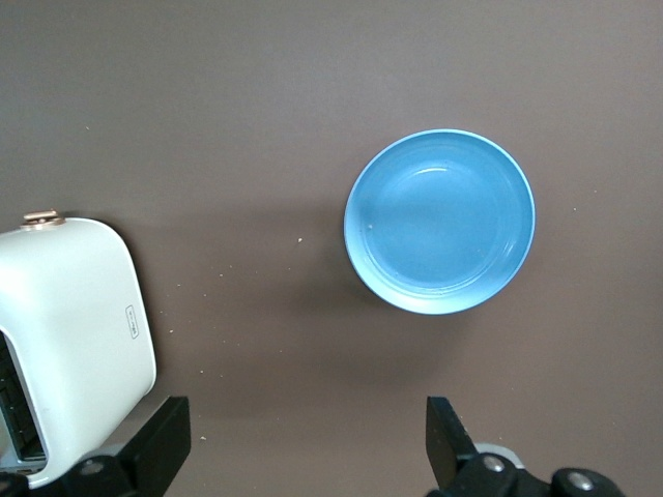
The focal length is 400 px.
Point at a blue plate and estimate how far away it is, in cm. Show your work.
Position in the image: (440, 207)
Edge pixels: (345, 221), (534, 221)
Size in pixels = 534 - 345 = 189 px
Actual size ~ 19.6 cm
Depth = focal length * actual size / size in pixels = 400 * 19.6 / 189 = 41.5 cm
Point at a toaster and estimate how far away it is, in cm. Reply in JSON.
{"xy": [77, 351], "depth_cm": 35.5}
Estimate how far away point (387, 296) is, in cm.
44.6
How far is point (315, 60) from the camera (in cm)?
40.6
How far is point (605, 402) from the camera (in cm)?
49.9
